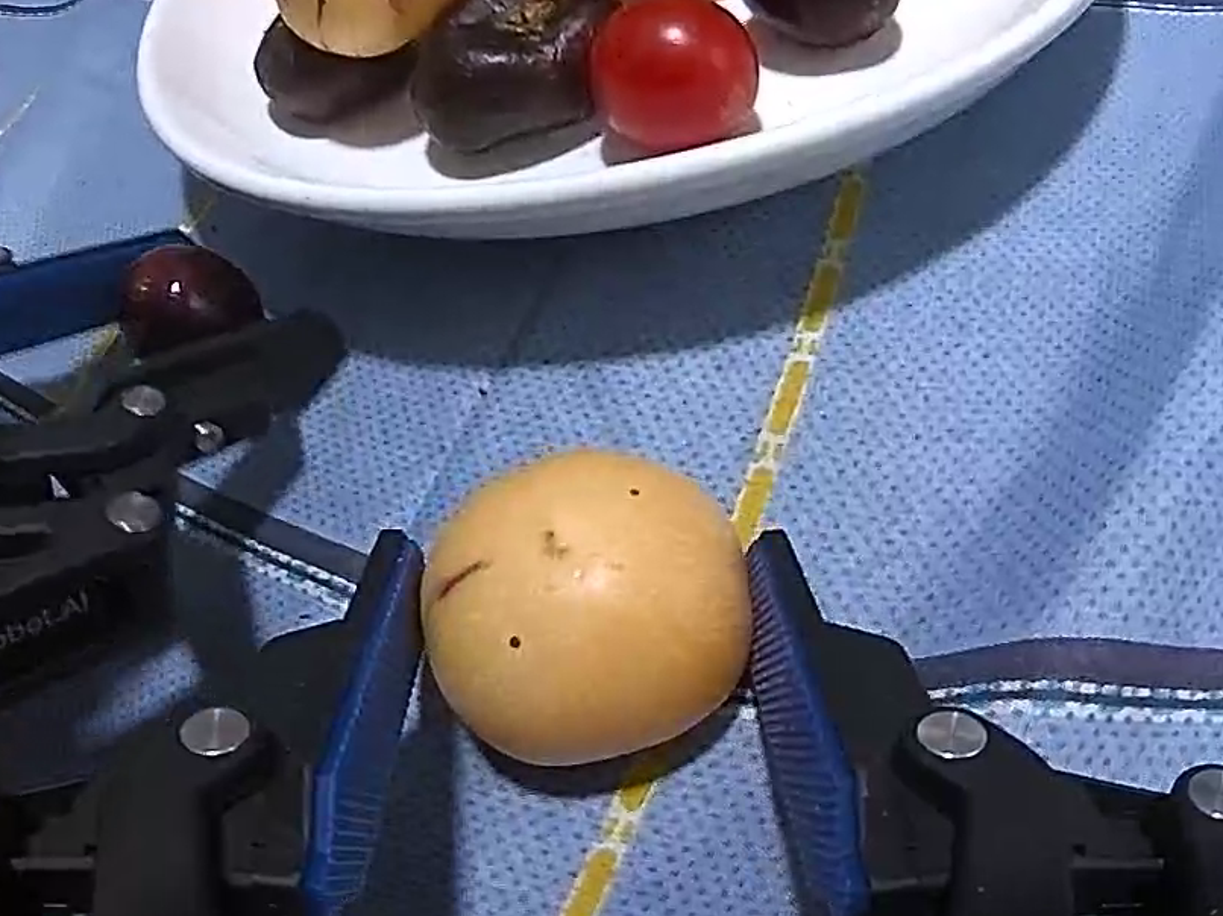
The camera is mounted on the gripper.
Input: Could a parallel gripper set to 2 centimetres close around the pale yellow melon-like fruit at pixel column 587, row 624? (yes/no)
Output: No
